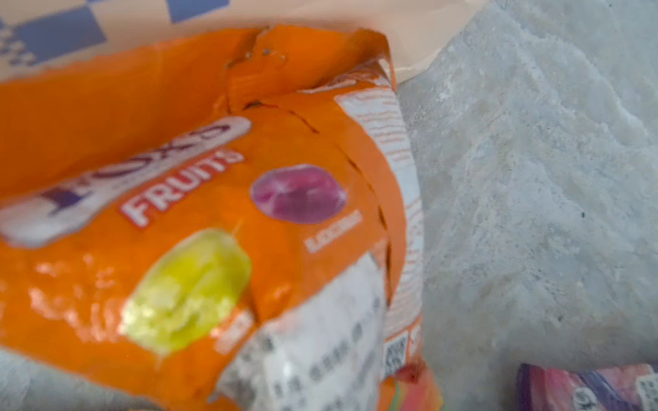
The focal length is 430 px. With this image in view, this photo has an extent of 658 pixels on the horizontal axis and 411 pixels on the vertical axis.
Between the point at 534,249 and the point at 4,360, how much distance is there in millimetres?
236

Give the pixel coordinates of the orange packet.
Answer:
(113, 209)

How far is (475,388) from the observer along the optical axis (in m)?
0.21

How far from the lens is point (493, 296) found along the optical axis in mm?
217

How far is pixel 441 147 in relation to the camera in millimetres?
213

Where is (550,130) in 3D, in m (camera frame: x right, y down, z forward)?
(0.120, -0.039, 0.232)

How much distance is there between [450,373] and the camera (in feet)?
0.68

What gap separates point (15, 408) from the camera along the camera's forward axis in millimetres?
161

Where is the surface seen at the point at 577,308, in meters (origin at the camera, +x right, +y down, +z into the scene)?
(0.129, 0.049, 0.230)

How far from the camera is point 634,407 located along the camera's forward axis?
20.4 centimetres

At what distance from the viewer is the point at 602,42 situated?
0.803ft

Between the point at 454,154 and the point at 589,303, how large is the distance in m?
0.10

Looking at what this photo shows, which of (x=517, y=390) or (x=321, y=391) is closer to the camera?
(x=321, y=391)

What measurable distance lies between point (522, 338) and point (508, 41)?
0.476 ft

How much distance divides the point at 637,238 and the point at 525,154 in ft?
0.27

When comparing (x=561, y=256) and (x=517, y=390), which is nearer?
(x=517, y=390)

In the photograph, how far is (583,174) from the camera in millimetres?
236

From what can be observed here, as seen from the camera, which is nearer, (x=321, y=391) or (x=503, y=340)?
(x=321, y=391)
